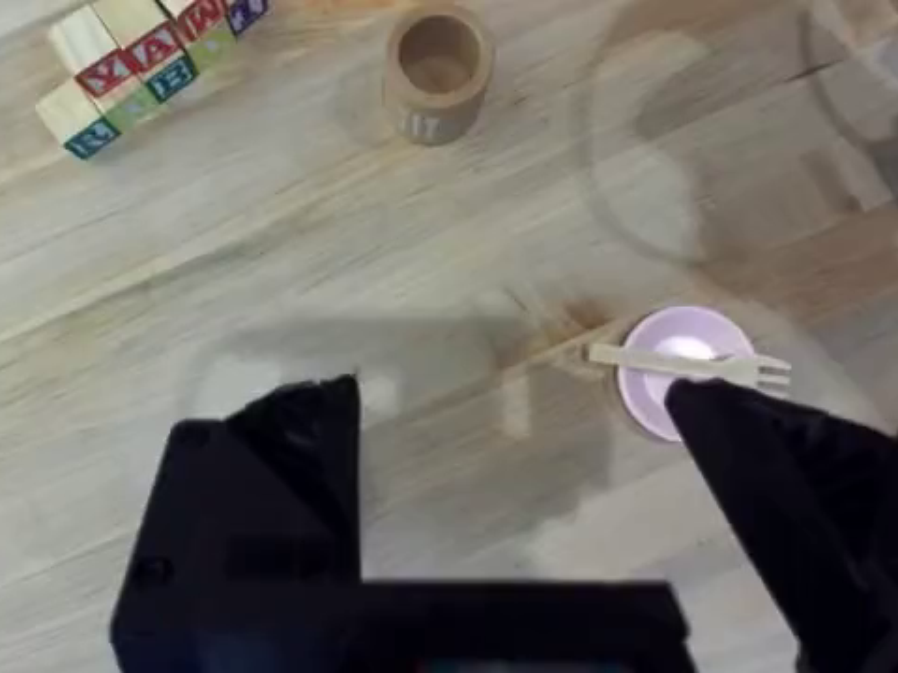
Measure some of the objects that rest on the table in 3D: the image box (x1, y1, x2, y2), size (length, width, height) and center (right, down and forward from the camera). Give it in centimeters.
1. wooden letter block: [49, 6, 135, 97]; [3.3, 3.0, 6.1]; [-19.9, -15.6, 37.7] cm
2. wooden letter block: [37, 79, 120, 159]; [3.3, 3.0, 3.1]; [-22.1, -12.9, 38.8] cm
3. wooden letter block: [94, 77, 161, 133]; [2.9, 1.3, 3.0]; [-19.1, -13.8, 39.2] cm
4. wooden letter block: [187, 19, 236, 73]; [3.0, 0.9, 2.5]; [-14.3, -17.6, 40.2] cm

